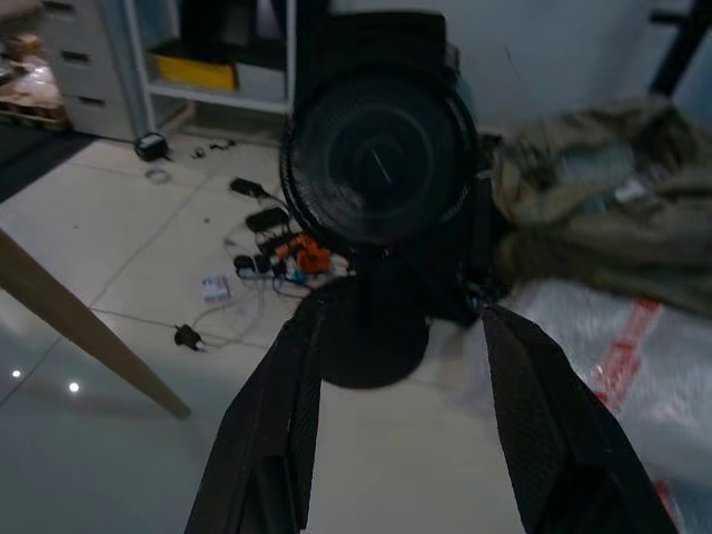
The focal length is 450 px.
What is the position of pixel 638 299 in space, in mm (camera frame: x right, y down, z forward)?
(515, 68, 828)

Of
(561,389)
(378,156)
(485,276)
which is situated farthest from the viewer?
(485,276)

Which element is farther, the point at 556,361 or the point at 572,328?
the point at 572,328

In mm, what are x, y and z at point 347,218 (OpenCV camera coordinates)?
(-16, -78, 810)

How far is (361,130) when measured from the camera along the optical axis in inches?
29.89

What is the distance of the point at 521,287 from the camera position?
0.93m

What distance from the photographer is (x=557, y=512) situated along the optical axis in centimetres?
7.4

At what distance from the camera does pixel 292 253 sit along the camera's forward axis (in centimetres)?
123.4

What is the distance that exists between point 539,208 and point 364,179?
0.32 m

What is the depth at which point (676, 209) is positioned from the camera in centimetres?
76.7

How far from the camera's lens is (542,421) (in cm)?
7.7

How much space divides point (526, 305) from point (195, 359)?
29.85 inches

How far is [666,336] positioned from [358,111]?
2.092 ft

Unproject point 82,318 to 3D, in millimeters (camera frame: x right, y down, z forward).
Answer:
(-378, 78, 624)

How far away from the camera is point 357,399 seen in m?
1.03

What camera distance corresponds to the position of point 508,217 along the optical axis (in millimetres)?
841

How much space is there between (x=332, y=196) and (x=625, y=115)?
0.64 m

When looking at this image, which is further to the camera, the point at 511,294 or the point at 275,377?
the point at 511,294

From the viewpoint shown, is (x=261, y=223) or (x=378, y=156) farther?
(x=261, y=223)

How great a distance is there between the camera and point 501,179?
2.872ft

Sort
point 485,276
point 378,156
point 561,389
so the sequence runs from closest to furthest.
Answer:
point 561,389, point 378,156, point 485,276

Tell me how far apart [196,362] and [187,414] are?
150 millimetres

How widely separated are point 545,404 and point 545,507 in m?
0.02
